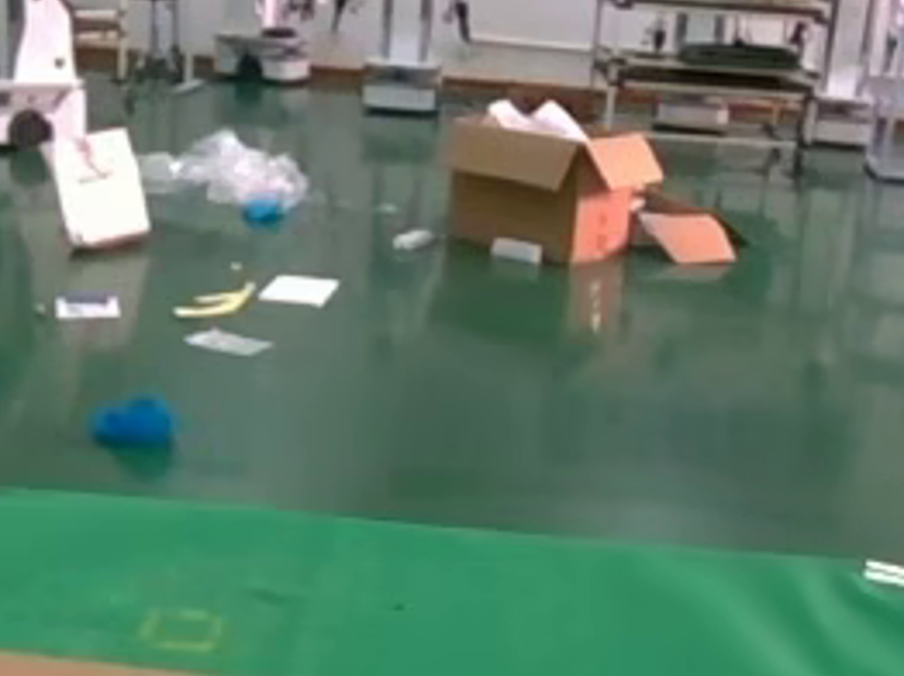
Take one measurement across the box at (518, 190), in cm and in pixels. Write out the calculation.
True size ≈ 58.6 cm
Endpoints: (453, 183), (632, 203)
Size in pixels = √((632 - 453)² + (203 - 183)²) = 180 px
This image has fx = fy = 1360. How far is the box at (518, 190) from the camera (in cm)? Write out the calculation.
Distance from the camera = focal length · true size / size in pixels = 1360 · 58.6 / 180 = 442.8 cm
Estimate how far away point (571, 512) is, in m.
2.66
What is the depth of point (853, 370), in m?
3.63
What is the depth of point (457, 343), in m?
3.56
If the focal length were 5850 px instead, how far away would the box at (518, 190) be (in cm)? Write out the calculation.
Distance from the camera = focal length · true size / size in pixels = 5850 · 58.6 / 180 = 1904.5 cm
